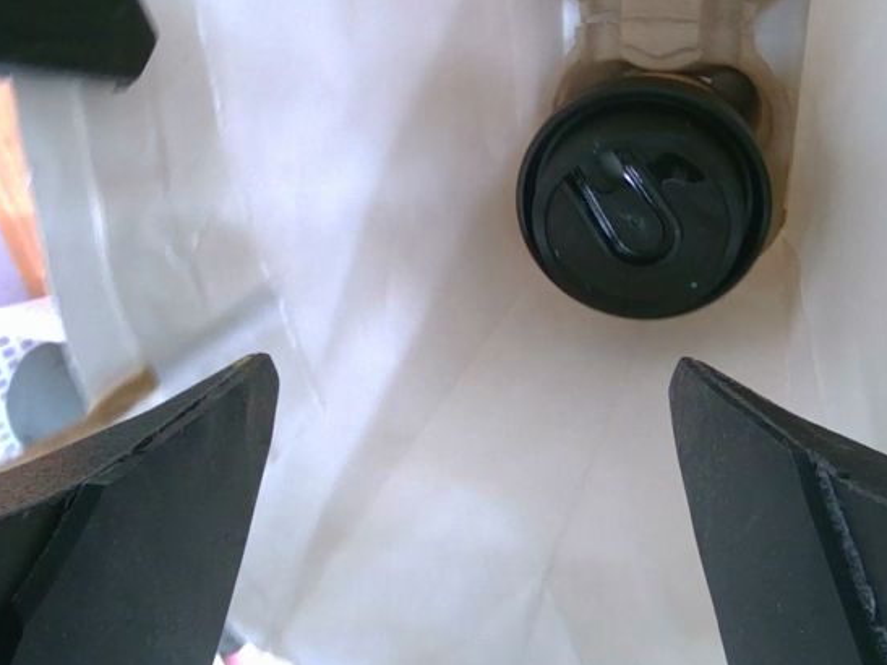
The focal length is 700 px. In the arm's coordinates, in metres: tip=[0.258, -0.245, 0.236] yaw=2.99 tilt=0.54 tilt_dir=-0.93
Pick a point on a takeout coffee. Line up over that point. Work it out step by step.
Takeout coffee: pixel (644, 218)
Spot straight below the gripper: (606, 193)
Offset right in the image: about 0.014 m
Offset up in the image: about -0.008 m
Image right, in the arm's axes = (cos(yaw), sin(yaw)) = (cos(2.99), sin(2.99)) = (-0.989, 0.151)
Image up, in the arm's axes = (-sin(yaw), cos(yaw)) = (-0.151, -0.989)
Move = offset right * image right + offset up * image up = 0.014 * (-0.989, 0.151) + (-0.008) * (-0.151, -0.989) = (-0.013, 0.010) m
New position = tip + move = (0.258, -0.245) + (-0.013, 0.010) = (0.245, -0.235) m
Distance to move = sqrt((-0.013)^2 + 0.010^2) = 0.016 m
Lined up already (within 0.02 m)? 0.016 < 0.02, so yes
